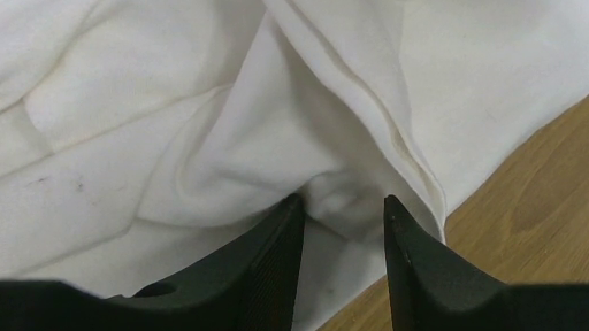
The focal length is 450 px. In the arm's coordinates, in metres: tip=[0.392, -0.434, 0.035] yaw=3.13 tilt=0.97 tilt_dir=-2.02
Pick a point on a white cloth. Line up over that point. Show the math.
White cloth: at (220, 41)
Where the gripper would land: (340, 204)
Error right in the image ≈ -0.038 m
Error up in the image ≈ 0.050 m
Image right, in the arm's axes = (cos(yaw), sin(yaw)) = (cos(3.13), sin(3.13)) = (-1.000, 0.012)
Image up, in the arm's axes = (-sin(yaw), cos(yaw)) = (-0.012, -1.000)
Move = error right × image right + error up × image up = -0.038 × (-1.000, 0.012) + 0.050 × (-0.012, -1.000) = (0.037, -0.050) m
New position = tip + move = (0.392, -0.434) + (0.037, -0.050) = (0.429, -0.484) m
Distance to move = √(0.037² + (-0.050)²) = 0.062 m
Lined up before the move (within 0.02 m)? 0.062 ≥ 0.02, so no
